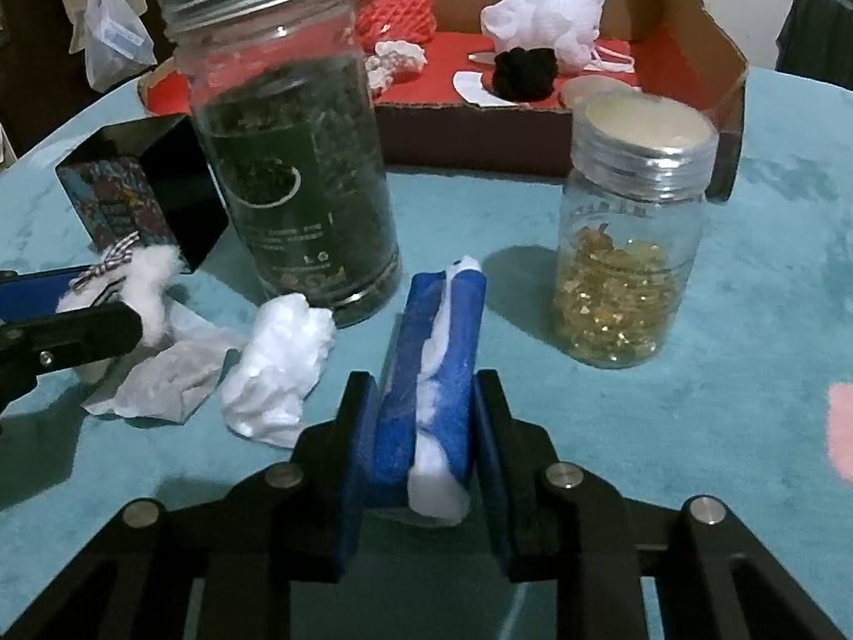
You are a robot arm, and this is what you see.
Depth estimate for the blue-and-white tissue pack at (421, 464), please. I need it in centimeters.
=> 10 cm
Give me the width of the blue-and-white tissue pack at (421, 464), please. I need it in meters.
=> 0.02 m
